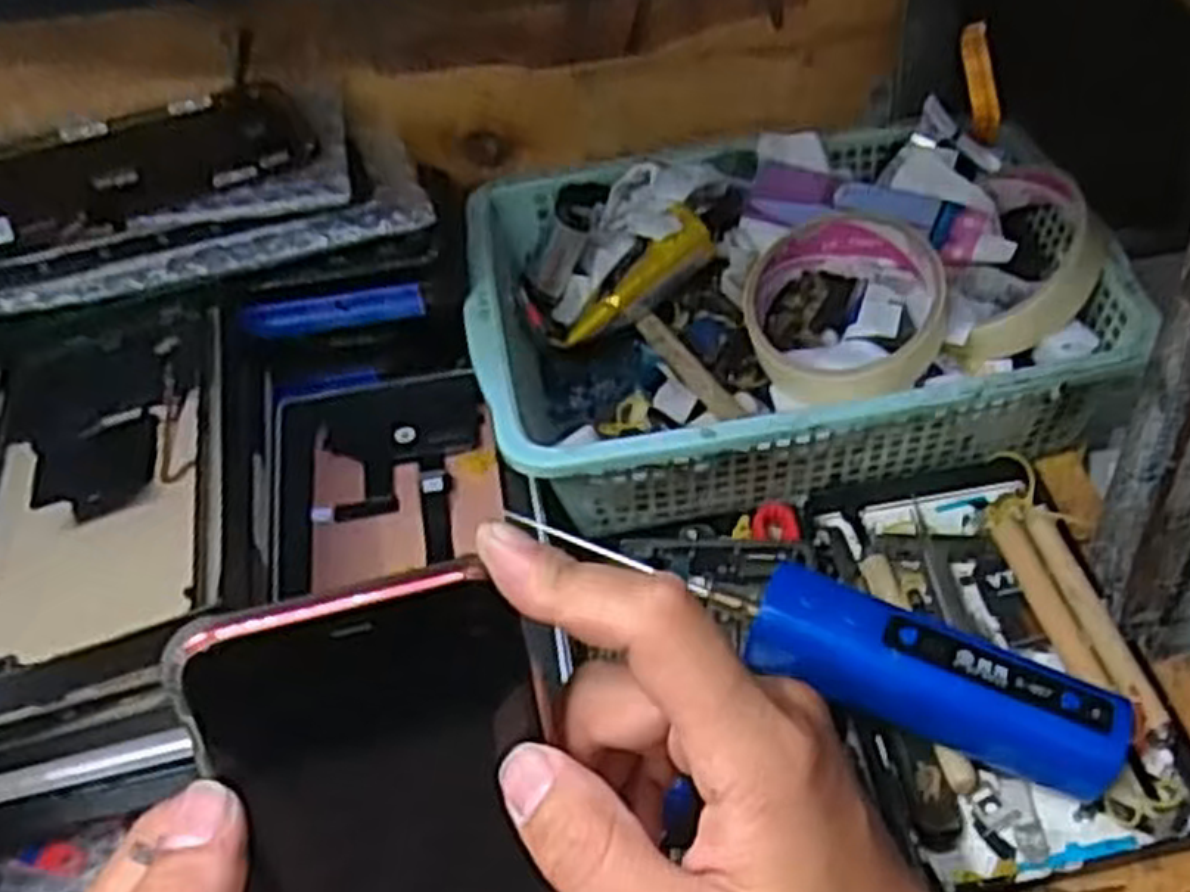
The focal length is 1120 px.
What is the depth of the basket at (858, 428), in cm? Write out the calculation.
Opposite edges: (476, 376), (1129, 259)
True span ≈ 29.4 cm
Span in pixels = √((1129 - 476)² + (376 - 259)²) = 663 px
Distance from the camera = focal length × true span / span in pixels = 1120 × 29.4 / 663 = 49.7 cm
